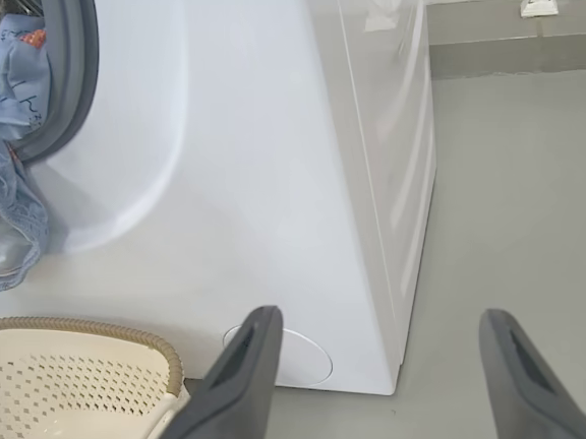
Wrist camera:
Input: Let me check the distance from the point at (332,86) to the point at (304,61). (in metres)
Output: 0.022 metres
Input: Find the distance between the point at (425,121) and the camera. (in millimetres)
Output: 575 millimetres
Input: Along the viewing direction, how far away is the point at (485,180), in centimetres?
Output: 68.0 centimetres
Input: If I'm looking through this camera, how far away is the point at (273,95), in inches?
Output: 10.8 inches
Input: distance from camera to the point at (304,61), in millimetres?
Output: 257 millimetres
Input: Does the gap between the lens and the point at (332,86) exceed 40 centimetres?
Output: nope
